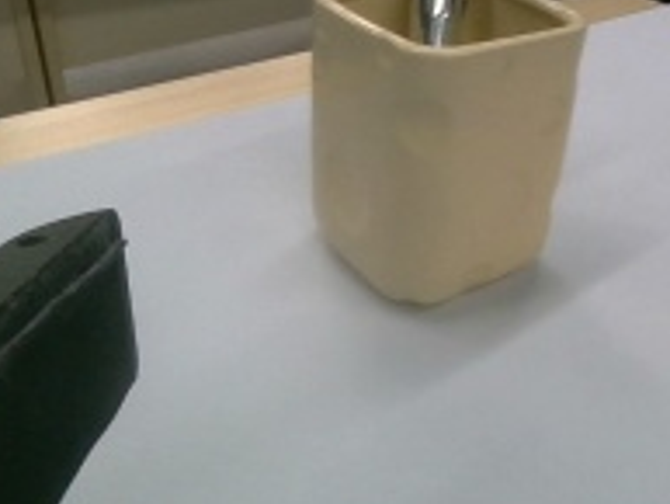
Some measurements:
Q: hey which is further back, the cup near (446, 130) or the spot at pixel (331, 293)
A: the spot at pixel (331, 293)
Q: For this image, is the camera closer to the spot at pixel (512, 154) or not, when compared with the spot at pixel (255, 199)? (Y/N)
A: Y
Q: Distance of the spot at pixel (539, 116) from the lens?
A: 258 mm
